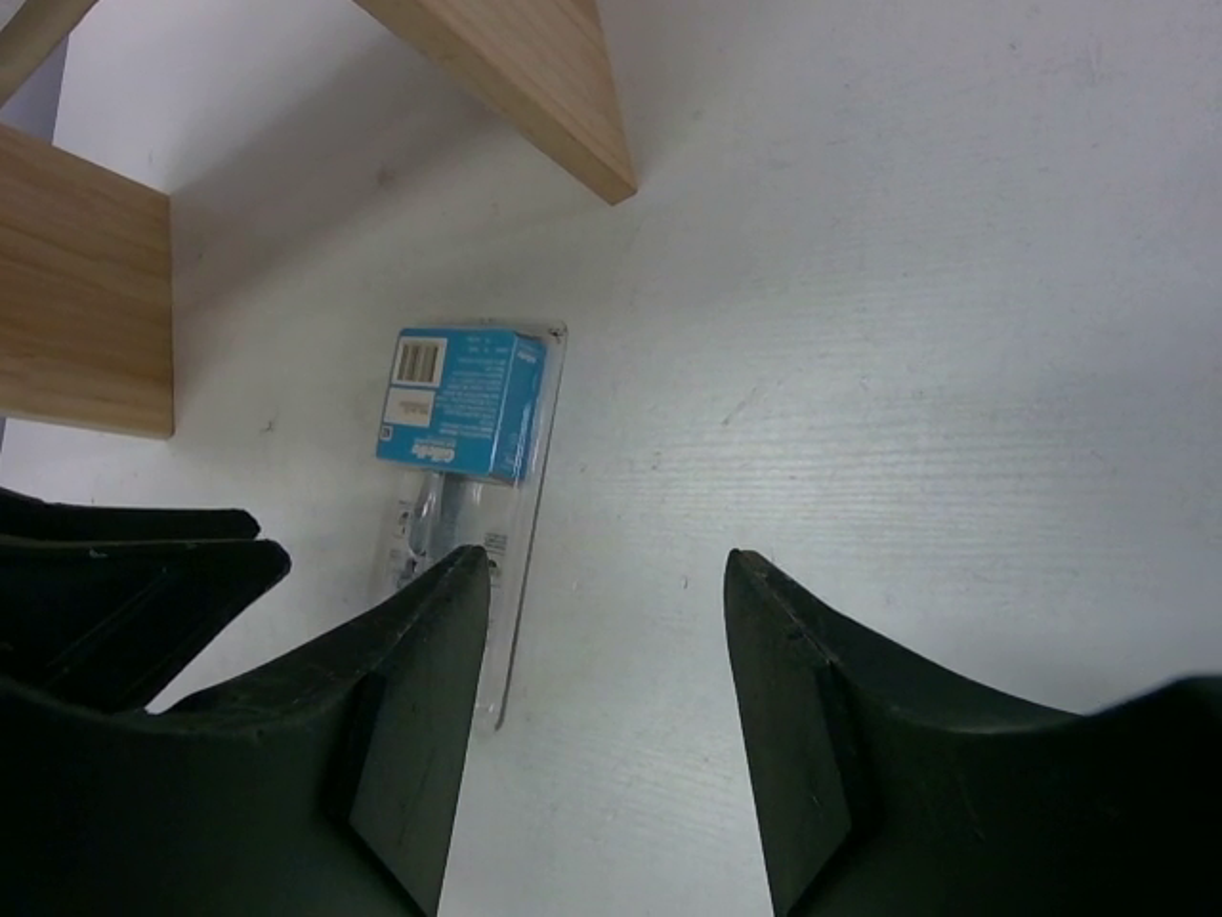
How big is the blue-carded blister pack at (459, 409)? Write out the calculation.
Actual size ≈ 7.0 cm
Edges: (449, 470), (474, 327)
Apparent size = √((474 - 449)² + (470 - 327)²) = 145 px
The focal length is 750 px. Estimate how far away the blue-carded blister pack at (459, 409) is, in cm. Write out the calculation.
Distance = focal length · actual size / apparent size = 750 · 7.0 / 145 = 36.2 cm
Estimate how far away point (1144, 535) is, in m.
0.231
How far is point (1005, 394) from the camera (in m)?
0.257
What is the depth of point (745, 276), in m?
0.315
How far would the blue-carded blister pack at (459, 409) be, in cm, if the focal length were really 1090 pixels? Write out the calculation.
Distance = focal length · actual size / apparent size = 1090 · 7.0 / 145 = 52.6 cm
